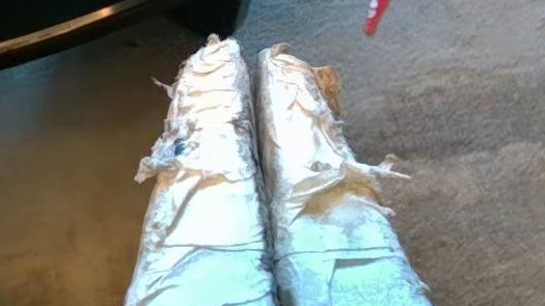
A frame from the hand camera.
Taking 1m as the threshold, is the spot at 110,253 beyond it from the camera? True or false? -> False
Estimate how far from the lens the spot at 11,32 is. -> 0.300m
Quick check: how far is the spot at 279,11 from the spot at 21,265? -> 0.426m
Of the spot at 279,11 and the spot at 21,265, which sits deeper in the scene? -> The spot at 279,11
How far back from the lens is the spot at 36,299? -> 0.680m
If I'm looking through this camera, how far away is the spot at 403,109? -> 0.783m
